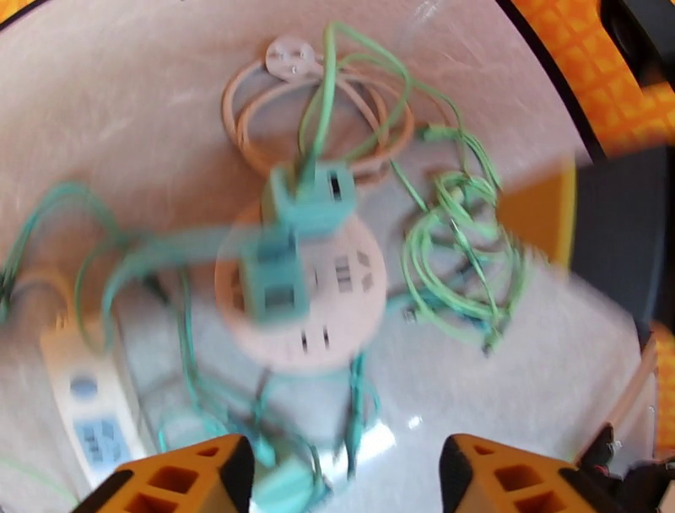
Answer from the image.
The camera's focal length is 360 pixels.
- How much should the hand move in the plane normal to the approach direction to point right at the plug near column 315, row 209? No need to be exact. Tell me briefly.
- 1 cm left and 4 cm up, roughly.
- Along the approach axis only, how far from the fingertips to the plug near column 315, row 209? No need to be exact. Tell me briefly.
- 9 cm ahead.
